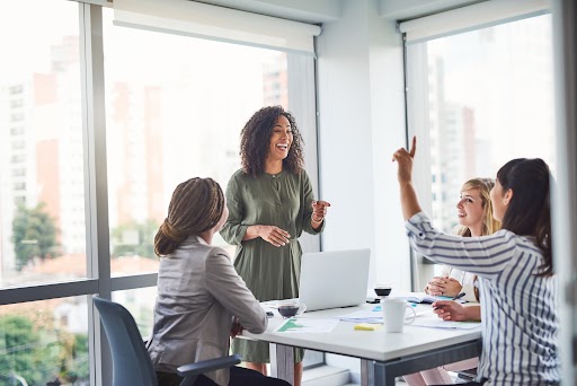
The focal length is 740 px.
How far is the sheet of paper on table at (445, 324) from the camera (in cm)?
258.8
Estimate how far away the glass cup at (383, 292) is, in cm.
312.1
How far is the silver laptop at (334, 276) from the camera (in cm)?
293.6
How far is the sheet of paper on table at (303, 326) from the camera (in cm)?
259.4
